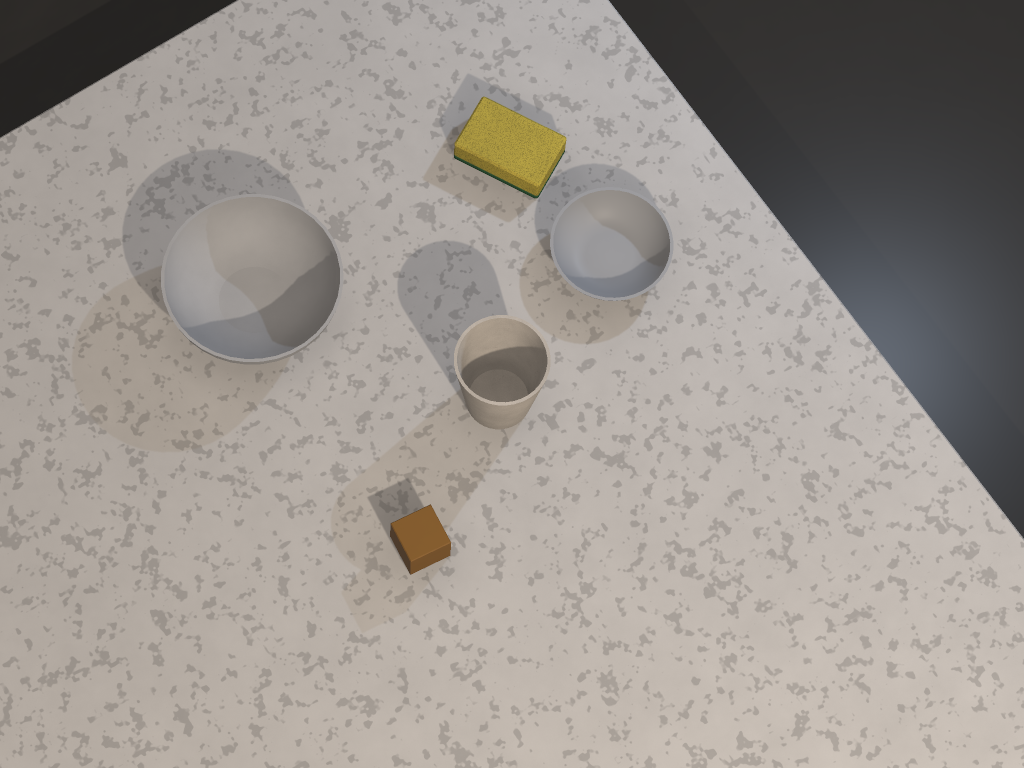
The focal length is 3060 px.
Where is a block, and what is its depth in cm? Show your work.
Pixel: (420, 539)
Opposite edges: (408, 515), (432, 563)
Size in the image = √((432 − 408)² + (563 − 515)²) = 54 px
Actual size ≈ 4.8 cm
Distance = focal length × actual size ÷ size in the image = 3060 × 4.8 ÷ 54 = 272.0 cm
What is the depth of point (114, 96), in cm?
288.8
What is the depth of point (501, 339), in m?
2.753
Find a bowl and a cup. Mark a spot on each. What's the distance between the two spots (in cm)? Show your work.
Bowl: pixel (252, 279), depth ≈ 282.3 cm
Cup: pixel (501, 369), depth ≈ 280.2 cm
Offset across the image ≈ 24.4 cm
Depth offset = 282.3 − 280.2 = 2.1 cm
Distance = √(offset across the image² + depth offset²) = √(24.4² + 2.1²) = 24.5 cm
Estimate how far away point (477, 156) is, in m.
2.849
